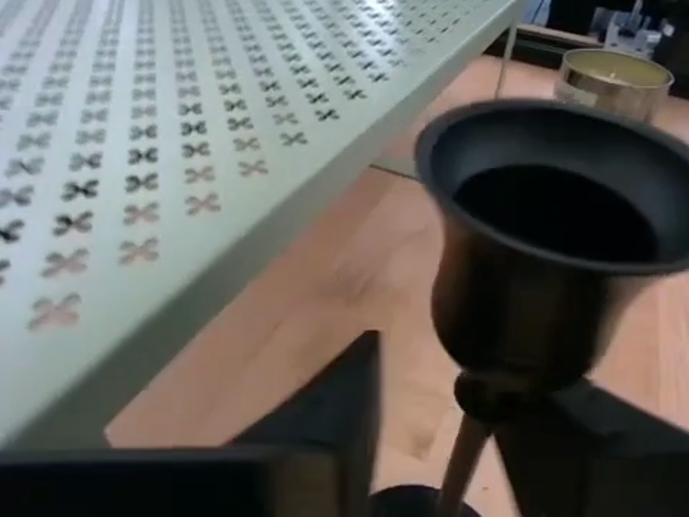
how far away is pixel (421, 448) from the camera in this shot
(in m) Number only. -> 0.201
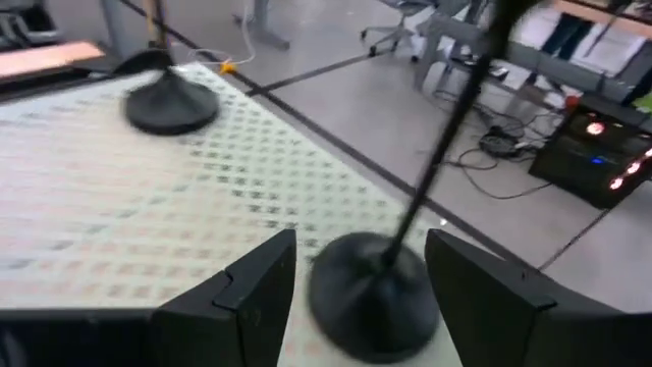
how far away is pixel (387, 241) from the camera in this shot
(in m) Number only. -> 0.173
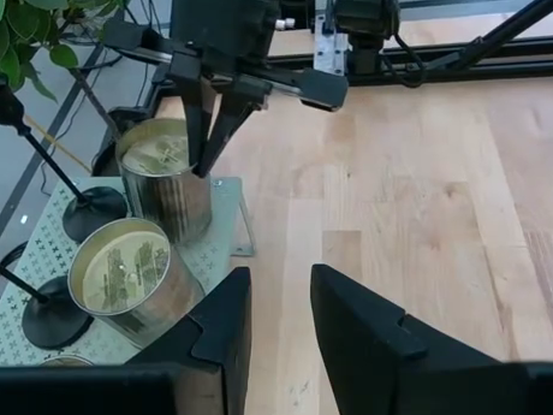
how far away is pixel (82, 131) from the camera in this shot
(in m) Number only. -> 1.972
